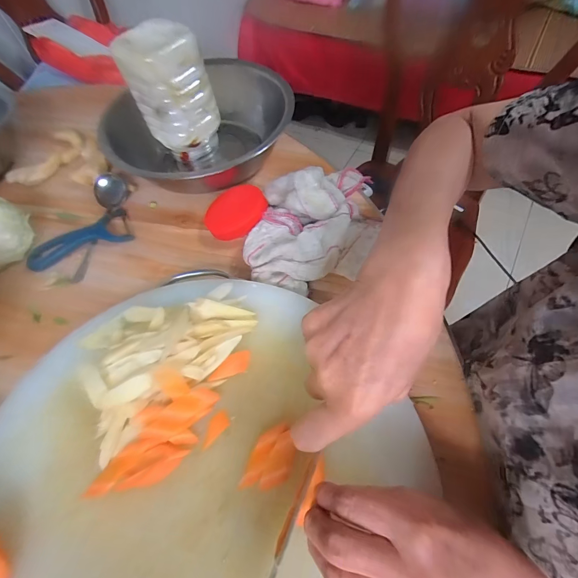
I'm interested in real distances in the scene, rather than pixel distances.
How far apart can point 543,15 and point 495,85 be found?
869mm

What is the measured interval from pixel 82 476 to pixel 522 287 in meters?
0.437

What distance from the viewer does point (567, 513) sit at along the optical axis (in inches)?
7.86

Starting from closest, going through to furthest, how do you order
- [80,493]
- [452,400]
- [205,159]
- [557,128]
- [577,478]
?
[577,478]
[557,128]
[80,493]
[452,400]
[205,159]

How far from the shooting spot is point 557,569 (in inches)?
8.05

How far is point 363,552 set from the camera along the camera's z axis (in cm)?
19.7

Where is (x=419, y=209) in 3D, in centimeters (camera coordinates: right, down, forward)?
(10.0, -6.1, 25.2)

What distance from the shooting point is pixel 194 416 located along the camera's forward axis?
0.303 m

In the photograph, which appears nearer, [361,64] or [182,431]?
[182,431]

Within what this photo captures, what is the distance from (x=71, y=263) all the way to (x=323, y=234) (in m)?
0.341

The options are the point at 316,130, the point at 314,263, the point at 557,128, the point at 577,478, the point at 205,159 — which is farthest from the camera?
the point at 316,130

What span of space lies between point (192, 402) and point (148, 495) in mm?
79

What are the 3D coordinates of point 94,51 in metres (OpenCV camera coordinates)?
(-0.480, -0.586, 0.812)

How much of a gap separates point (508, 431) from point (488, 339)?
14.6 cm

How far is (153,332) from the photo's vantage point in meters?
0.320

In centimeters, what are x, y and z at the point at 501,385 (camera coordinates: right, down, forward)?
(16.5, 7.5, 25.6)

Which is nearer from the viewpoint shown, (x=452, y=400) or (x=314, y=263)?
(x=452, y=400)

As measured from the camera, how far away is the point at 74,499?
277 mm

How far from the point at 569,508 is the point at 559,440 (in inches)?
1.48

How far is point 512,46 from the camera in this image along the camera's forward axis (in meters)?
0.668

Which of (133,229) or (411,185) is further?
(133,229)

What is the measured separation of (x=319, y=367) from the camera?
21.4 cm

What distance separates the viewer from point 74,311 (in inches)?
16.27
